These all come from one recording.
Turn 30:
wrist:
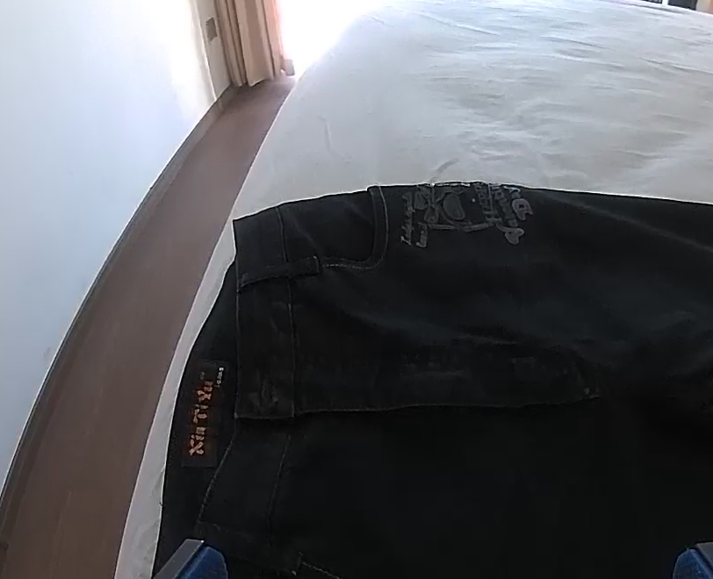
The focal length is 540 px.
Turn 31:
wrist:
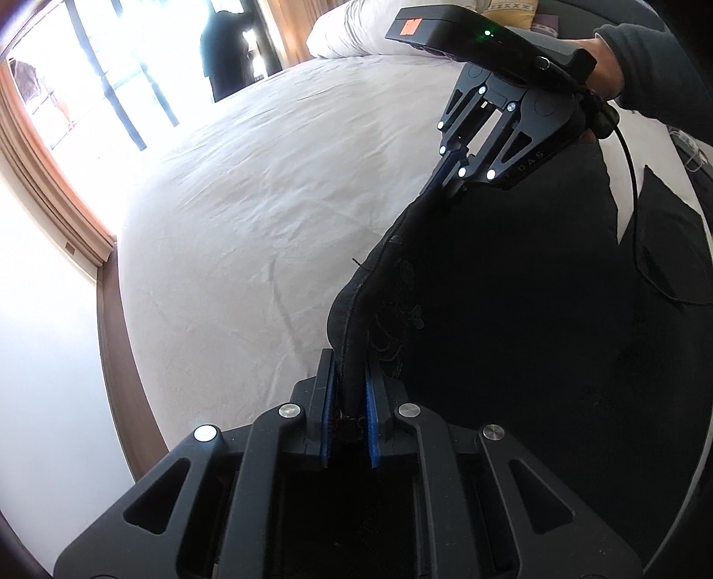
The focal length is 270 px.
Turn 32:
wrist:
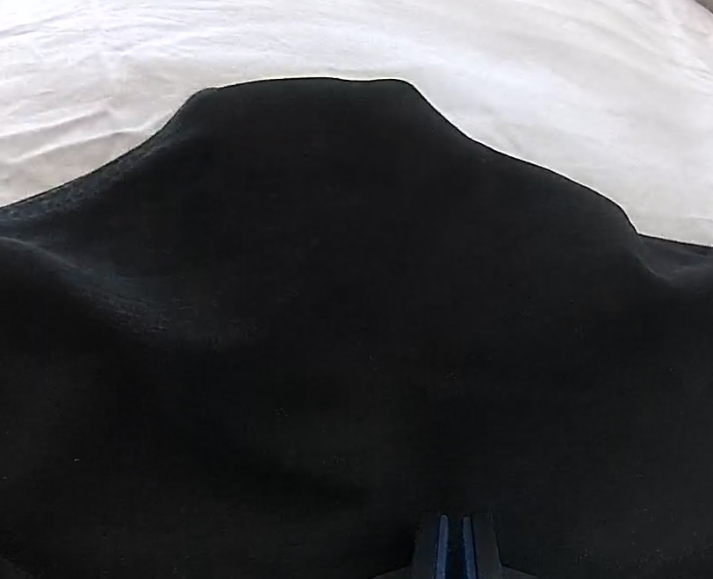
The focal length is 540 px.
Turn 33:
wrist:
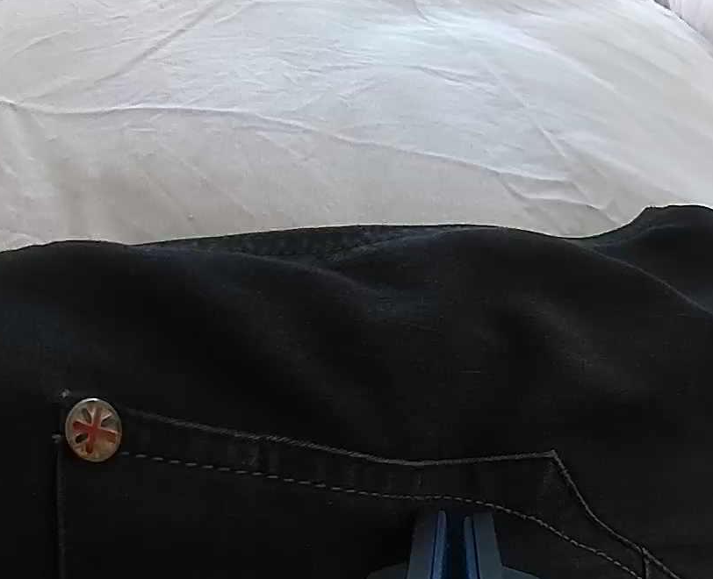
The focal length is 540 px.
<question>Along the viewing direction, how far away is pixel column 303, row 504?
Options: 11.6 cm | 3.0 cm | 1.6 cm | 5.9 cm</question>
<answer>11.6 cm</answer>
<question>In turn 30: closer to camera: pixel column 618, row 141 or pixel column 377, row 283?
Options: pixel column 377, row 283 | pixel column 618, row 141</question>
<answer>pixel column 377, row 283</answer>
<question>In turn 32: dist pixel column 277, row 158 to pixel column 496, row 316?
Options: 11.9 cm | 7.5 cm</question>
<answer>7.5 cm</answer>
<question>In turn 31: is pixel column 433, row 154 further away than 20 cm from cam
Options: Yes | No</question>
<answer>Yes</answer>
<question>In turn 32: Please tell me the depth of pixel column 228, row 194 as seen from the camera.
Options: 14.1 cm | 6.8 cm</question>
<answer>14.1 cm</answer>
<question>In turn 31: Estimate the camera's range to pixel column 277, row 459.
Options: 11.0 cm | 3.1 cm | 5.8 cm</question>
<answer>5.8 cm</answer>
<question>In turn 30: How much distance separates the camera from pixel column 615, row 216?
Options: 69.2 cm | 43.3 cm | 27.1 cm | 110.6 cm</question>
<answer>43.3 cm</answer>
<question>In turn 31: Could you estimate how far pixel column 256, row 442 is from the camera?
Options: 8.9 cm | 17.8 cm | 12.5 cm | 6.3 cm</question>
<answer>6.3 cm</answer>
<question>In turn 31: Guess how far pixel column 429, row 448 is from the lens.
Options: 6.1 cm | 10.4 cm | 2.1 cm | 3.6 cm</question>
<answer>6.1 cm</answer>
